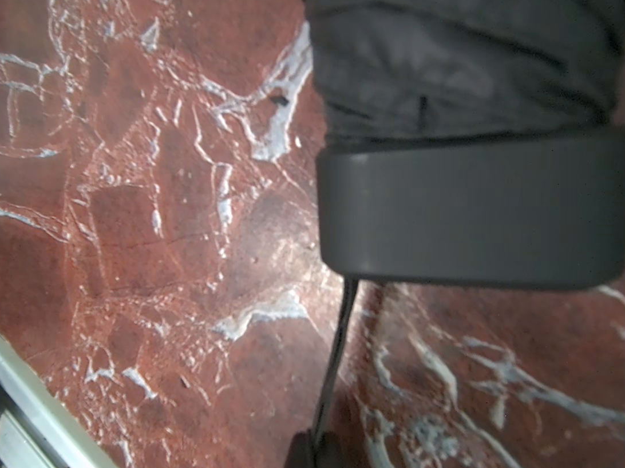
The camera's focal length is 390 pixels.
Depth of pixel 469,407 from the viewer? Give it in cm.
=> Around 9.2cm.
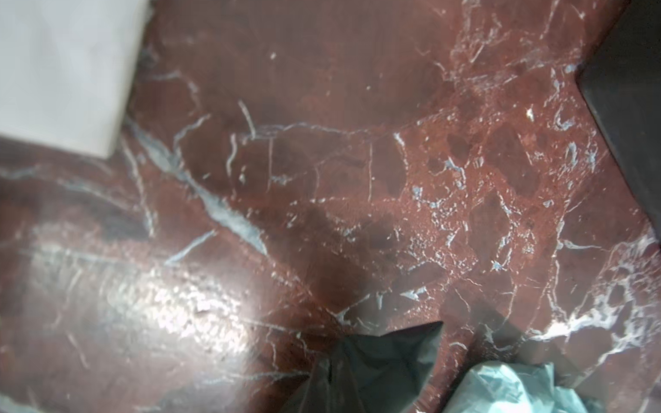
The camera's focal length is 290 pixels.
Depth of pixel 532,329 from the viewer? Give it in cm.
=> Around 21.5cm.
